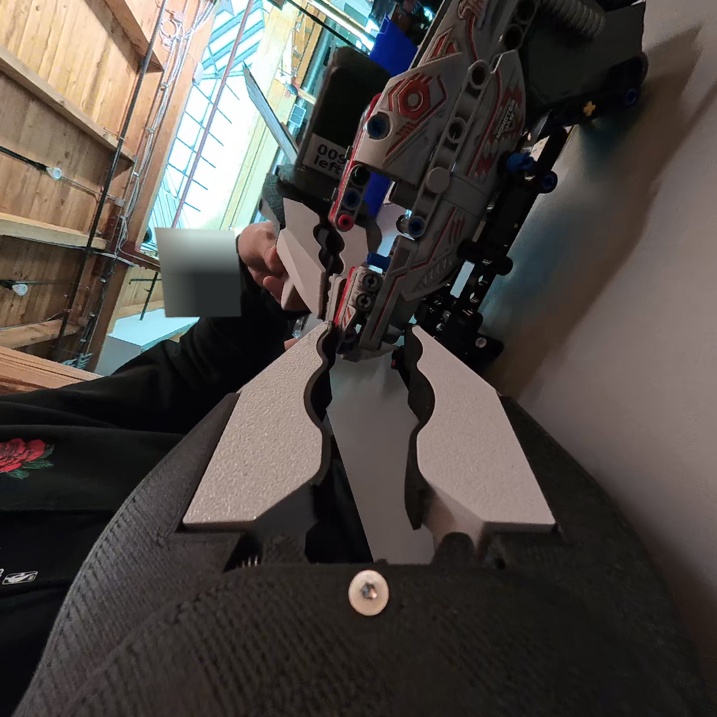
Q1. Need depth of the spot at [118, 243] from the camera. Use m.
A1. 4.731

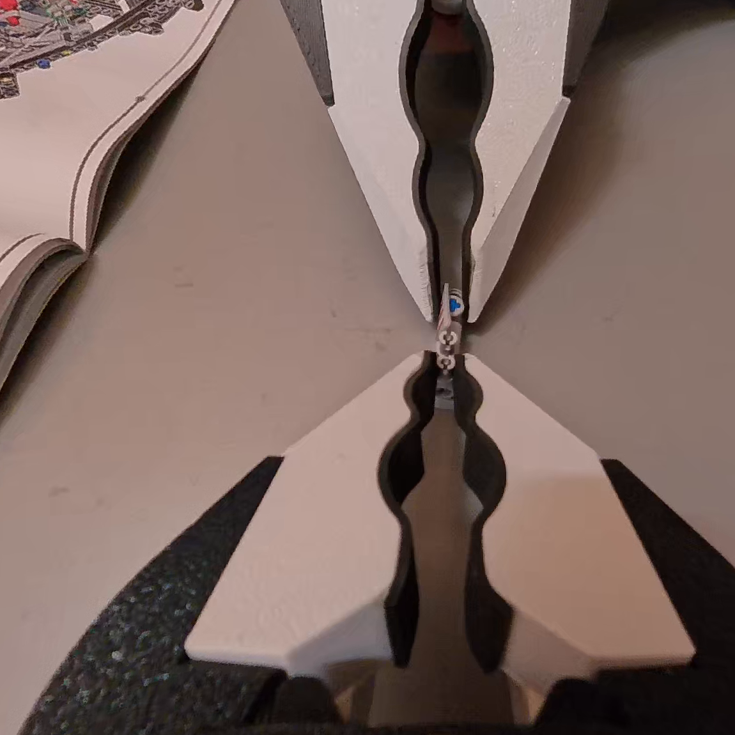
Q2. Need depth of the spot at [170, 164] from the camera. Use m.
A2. 0.213

